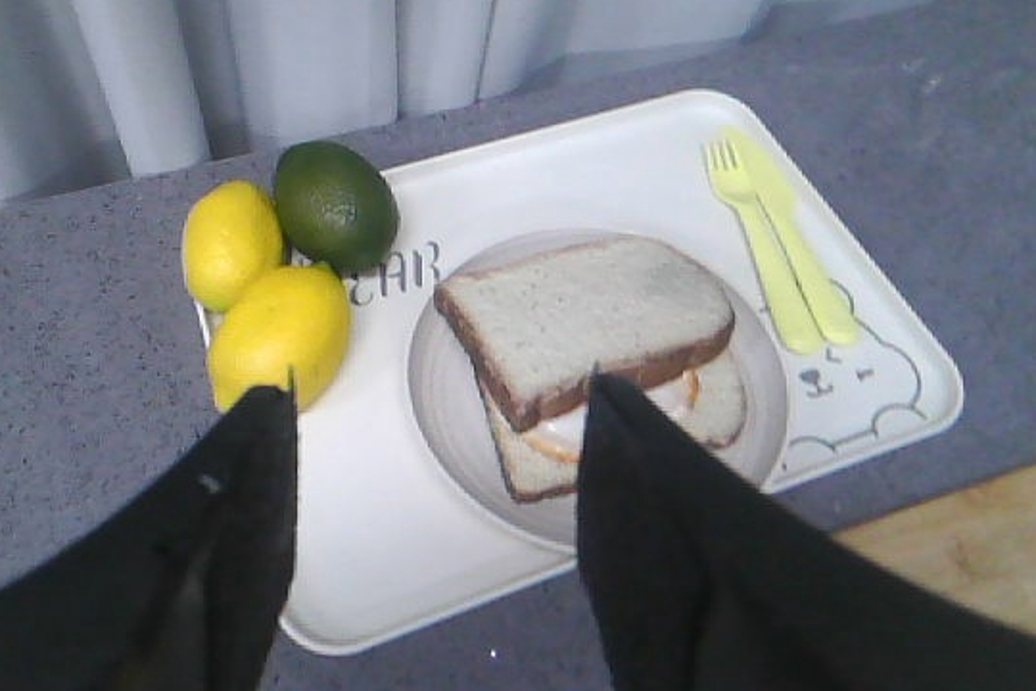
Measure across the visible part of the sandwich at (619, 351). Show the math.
Physical size ≈ 13.2 cm
Edges: (481, 392), (733, 318)
Apparent size = √((733 − 481)² + (392 − 318)²) = 263 px
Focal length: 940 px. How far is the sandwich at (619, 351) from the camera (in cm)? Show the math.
Distance from the camera = focal length × physical size ÷ apparent size = 940 × 13.2 ÷ 263 = 47.2 cm
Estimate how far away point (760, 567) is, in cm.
7.4
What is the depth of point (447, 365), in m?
0.523
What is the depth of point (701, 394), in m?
0.482
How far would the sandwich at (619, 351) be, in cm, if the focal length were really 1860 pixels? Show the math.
Distance from the camera = focal length × physical size ÷ apparent size = 1860 × 13.2 ÷ 263 = 93.4 cm
